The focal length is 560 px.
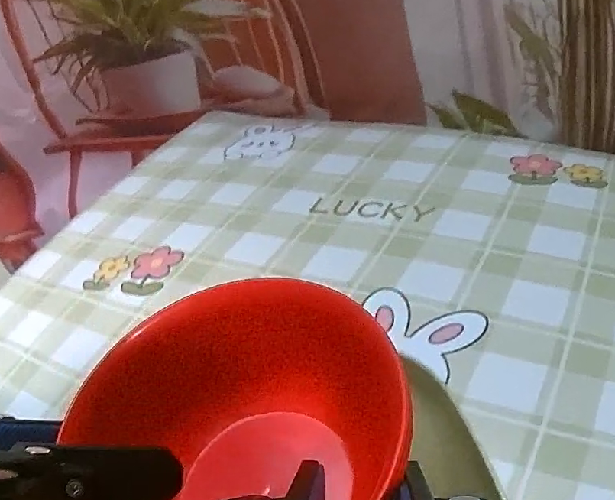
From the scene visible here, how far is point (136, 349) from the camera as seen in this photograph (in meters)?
0.19

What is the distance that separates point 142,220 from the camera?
0.49 metres

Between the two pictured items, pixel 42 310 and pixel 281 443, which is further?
pixel 42 310

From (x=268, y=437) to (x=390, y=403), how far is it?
59mm

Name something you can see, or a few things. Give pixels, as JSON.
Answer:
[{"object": "plate", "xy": [448, 441]}]

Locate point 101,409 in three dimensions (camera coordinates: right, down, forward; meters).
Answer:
(-0.069, 0.050, 0.175)

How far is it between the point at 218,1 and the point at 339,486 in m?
0.55

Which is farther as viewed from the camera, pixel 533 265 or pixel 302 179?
pixel 302 179

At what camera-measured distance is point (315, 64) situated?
59.8 cm

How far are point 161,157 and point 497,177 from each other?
349 mm

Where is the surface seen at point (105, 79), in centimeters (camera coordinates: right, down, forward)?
(-26.8, -23.1, 70.4)

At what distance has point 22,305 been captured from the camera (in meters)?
0.43

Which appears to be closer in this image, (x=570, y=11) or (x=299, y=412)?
(x=299, y=412)

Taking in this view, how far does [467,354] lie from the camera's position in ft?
0.96

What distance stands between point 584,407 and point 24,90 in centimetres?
80.5

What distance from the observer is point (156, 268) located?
1.380ft

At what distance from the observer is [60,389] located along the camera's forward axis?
33.8 centimetres

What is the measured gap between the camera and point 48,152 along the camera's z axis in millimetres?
830
